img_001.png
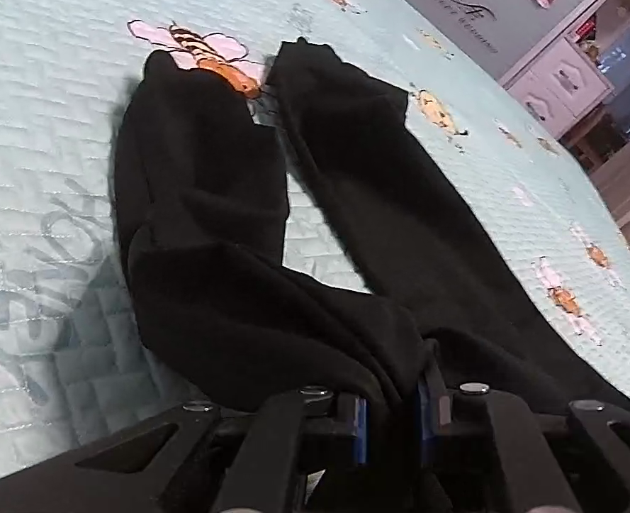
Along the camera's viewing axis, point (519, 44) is 2226 mm out.
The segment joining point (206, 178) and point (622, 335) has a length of 732 mm.
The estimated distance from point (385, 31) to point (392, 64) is 184 mm.
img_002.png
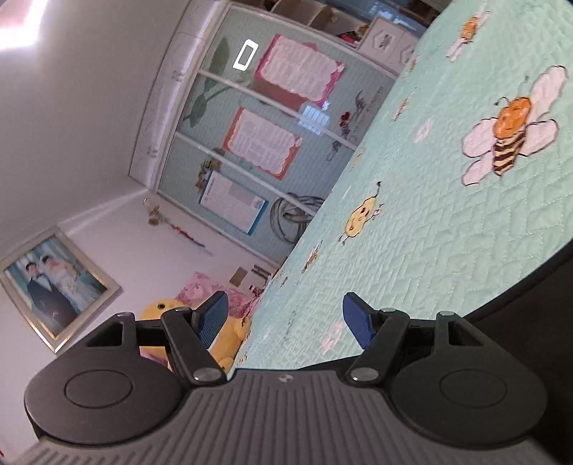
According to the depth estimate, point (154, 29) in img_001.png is 416 mm from the camera.
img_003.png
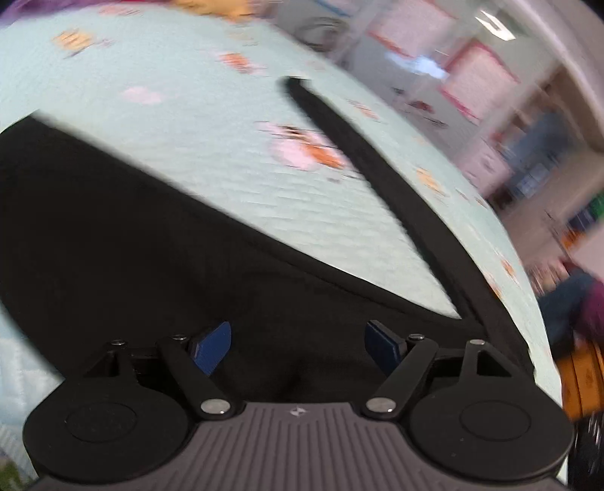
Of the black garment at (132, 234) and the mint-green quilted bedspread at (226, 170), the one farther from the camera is the mint-green quilted bedspread.
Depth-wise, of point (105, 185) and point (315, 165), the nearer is point (105, 185).
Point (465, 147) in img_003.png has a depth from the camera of 1975 mm.
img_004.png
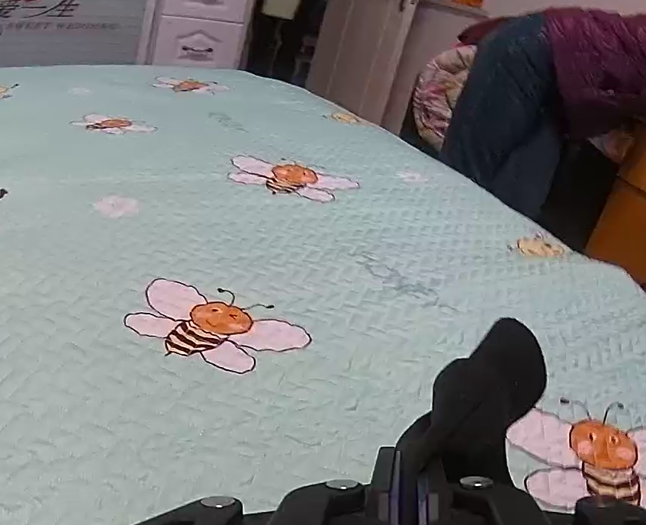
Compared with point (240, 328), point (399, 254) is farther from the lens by 191 mm.
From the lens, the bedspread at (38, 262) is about 483 mm away.
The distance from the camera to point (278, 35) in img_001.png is 588 mm.
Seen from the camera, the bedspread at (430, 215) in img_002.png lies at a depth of 239 mm.
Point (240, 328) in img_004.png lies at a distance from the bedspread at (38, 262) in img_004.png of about 207 mm.
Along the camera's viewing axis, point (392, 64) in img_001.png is 844 mm out.
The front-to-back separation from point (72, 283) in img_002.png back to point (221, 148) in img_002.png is 893 mm.
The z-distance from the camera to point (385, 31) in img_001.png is 980 mm.
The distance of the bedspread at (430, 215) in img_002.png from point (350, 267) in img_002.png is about 178 mm.
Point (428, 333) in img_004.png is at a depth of 511 mm.
